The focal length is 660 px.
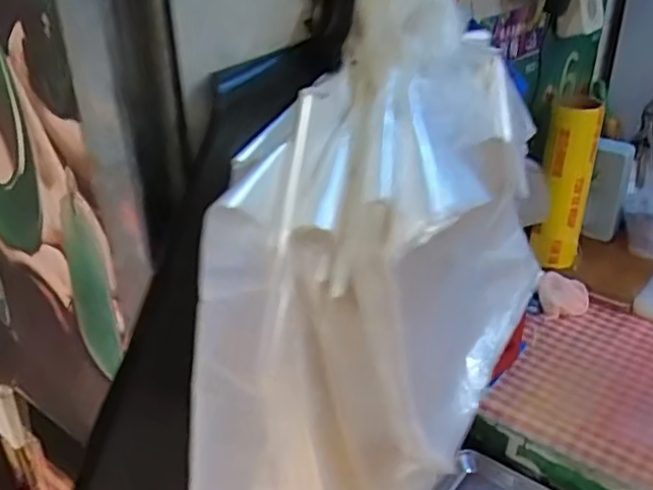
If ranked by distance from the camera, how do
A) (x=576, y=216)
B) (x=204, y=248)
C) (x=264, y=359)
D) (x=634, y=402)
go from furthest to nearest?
(x=576, y=216), (x=634, y=402), (x=264, y=359), (x=204, y=248)

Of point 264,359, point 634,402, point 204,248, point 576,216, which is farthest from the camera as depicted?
point 576,216

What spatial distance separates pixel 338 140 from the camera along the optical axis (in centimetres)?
42.8

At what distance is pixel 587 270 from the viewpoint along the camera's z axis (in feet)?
4.07

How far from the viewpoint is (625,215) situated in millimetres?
1324

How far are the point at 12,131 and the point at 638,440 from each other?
880mm

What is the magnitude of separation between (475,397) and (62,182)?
1.219 feet

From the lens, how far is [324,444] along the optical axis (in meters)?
0.49

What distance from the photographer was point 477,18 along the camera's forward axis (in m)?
0.86

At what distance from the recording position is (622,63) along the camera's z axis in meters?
1.14

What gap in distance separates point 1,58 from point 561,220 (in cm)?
96.1

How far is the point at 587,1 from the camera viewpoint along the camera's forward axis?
3.528 feet

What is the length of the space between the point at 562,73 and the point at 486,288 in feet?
2.30

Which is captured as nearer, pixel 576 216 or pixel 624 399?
pixel 624 399

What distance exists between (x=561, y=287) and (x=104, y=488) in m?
0.99

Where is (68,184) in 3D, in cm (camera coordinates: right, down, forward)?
(-19.5, -4.6, 50.3)

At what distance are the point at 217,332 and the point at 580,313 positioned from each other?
955 mm

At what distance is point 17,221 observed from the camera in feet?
1.99

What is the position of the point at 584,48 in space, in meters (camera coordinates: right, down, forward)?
(0.455, -0.347, 1.168)

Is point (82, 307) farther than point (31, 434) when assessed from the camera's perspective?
No

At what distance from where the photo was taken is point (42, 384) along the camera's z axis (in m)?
0.80

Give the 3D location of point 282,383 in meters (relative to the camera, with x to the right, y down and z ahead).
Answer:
(-0.029, 0.091, 0.437)

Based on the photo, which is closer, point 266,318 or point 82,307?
point 266,318
